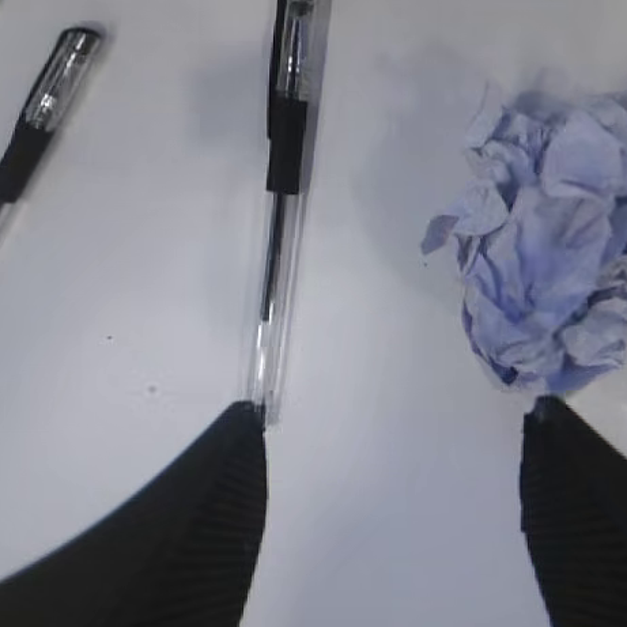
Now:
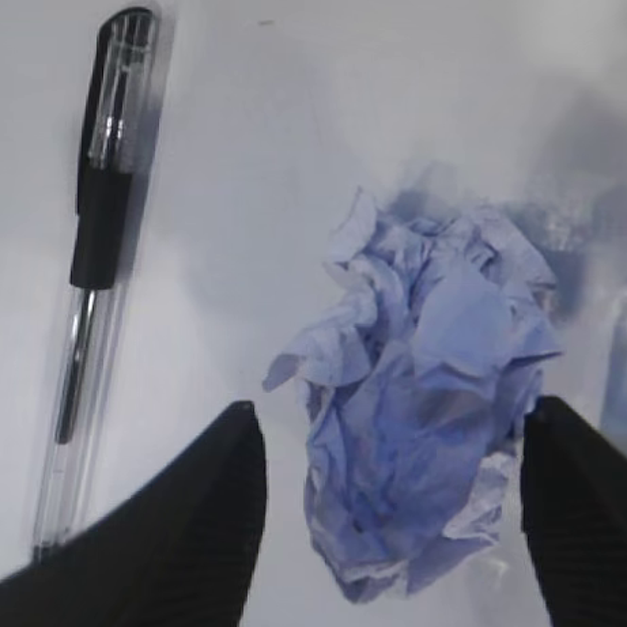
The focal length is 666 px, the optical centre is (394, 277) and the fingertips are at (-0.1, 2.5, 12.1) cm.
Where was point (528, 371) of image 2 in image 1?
out of view
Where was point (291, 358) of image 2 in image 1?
[443, 219]
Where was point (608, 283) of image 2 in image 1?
out of view
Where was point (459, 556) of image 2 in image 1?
[591, 376]
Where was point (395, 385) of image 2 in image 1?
[529, 216]
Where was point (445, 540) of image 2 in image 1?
[578, 367]
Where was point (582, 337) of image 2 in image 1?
out of view
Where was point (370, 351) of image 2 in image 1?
[507, 203]
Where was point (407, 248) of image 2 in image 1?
[529, 132]
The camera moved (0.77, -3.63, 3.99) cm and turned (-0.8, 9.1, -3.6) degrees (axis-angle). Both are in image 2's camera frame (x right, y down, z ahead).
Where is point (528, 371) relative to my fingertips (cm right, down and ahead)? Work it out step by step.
Same point in image 1: out of view, so can't triangulate
Depth ≈ 13.2 cm
Right of the camera = (x − centre x) × depth / focal length = (528 − 394) × 13.2 / 666 = 2.7 cm
Down from the camera = (y − centre y) × depth / focal length = (371 − 277) × 13.2 / 666 = 1.9 cm
From the fingertips = (right, down, depth) − fingertips = (2.7, 1.9, 13.2) − (-0.1, 2.5, 12.1) = (2.8, -0.6, 1.1) cm
Would closing now pinch that exact spot? maybe
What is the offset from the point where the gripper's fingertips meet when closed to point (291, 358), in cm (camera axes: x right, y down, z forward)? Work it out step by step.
Same point in image 1: (443, 219)
Lens distortion: small
With the camera's turn undone = (443, 219) rotated by (0.8, -9.1, 3.6) degrees = (341, 209)
Shift in y = 209 − 358 = -149 px
Pixels from centre = 209 − 277 = -68 px
Depth = (focal length × move down − pixels from centre × move ahead) / shift = (666 × (-3.63) − (-68) × 3.99) / (-149) = (-2417.58 − (-271.32)) / (-149) = -2146.26 / (-149) = 14.4 cm
Right of the camera = (x − centre x) × depth / focal length = (291 − 394) × 14.4 / 666 = -2.2 cm
Down from the camera = (y − centre y) × depth / focal length = (358 − 277) × 14.4 / 666 = 1.8 cm
From the fingertips = (right, down, depth) − fingertips = (-2.2, 1.8, 14.4) − (-0.1, 2.5, 12.1) = (-2.1, -0.7, 2.3) cm
Would closing now pinch that exact spot? no
